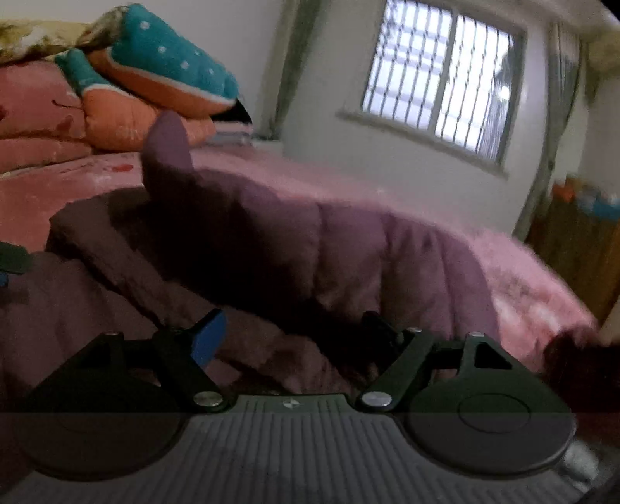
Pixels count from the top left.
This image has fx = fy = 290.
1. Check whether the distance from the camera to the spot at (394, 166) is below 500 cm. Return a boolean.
true
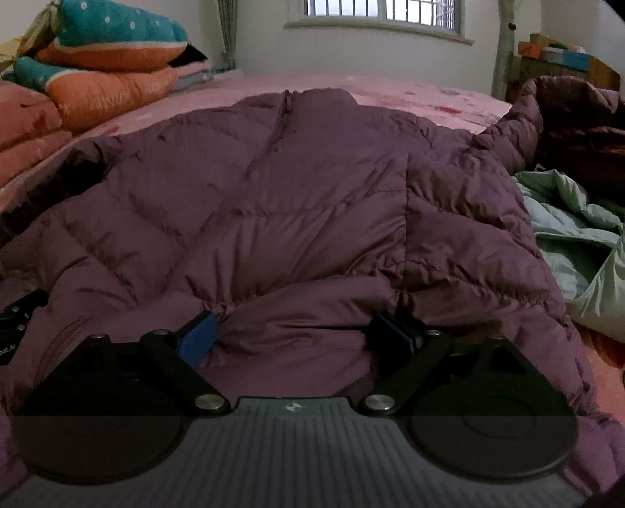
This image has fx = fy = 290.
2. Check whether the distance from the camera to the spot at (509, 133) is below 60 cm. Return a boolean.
true
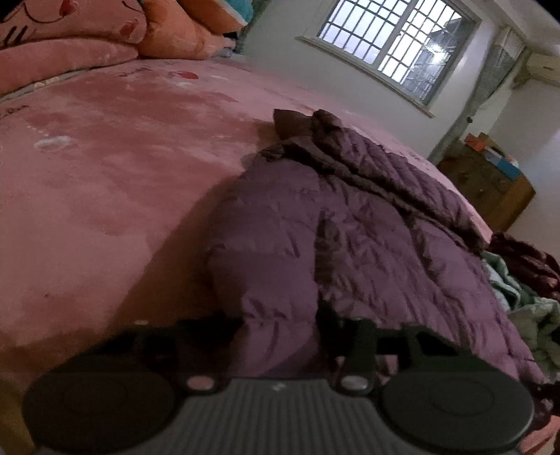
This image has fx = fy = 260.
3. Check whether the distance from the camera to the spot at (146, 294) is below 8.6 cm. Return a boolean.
false
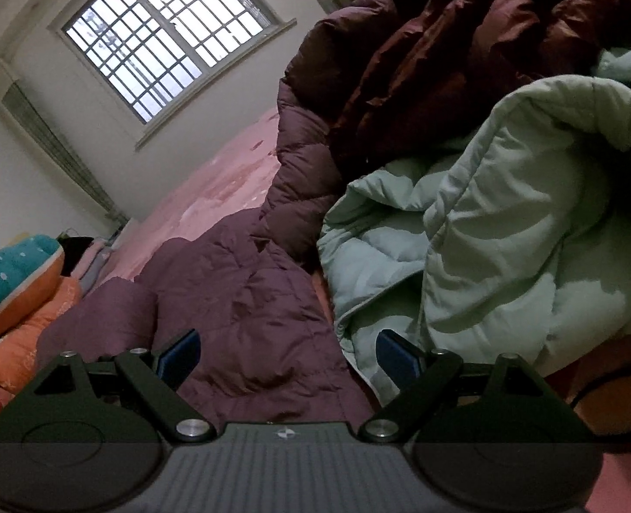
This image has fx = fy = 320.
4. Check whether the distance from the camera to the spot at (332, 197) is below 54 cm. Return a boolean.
true
